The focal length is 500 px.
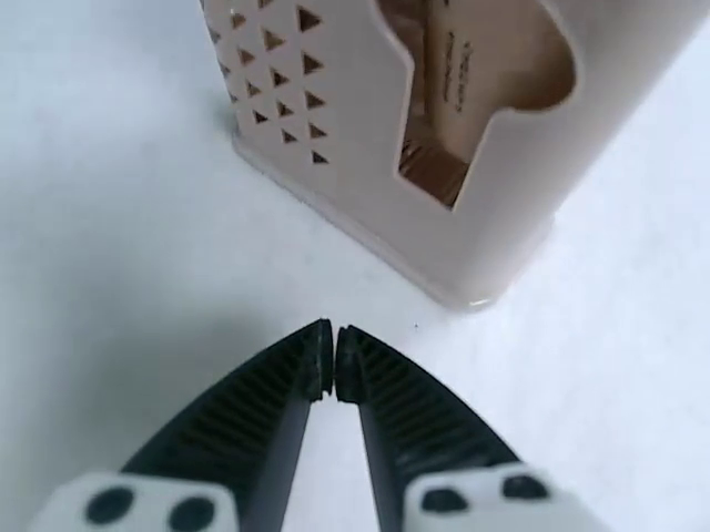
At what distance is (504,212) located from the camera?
0.143 meters

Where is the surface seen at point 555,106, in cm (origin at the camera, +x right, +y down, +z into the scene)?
(4.0, -3.3, 10.5)

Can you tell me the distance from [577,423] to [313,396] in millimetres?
120

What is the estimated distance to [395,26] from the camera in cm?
12.3

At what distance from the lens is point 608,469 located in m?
0.184

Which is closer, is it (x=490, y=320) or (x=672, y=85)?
(x=490, y=320)

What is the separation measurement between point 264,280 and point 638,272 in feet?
0.530

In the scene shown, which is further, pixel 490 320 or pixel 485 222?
pixel 490 320

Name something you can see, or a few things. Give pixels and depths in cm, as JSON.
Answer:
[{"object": "basket", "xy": [334, 166], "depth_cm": 19.0}]

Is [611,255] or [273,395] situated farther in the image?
[611,255]

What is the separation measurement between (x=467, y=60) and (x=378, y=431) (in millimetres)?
84

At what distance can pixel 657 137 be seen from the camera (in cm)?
25.2

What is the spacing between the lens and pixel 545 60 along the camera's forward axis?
0.101 metres

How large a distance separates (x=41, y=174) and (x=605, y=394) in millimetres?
265

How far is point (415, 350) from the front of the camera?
0.201m

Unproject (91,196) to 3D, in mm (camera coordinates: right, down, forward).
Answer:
(-125, -32, 230)

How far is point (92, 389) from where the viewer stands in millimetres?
189

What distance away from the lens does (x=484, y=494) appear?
2.92 inches
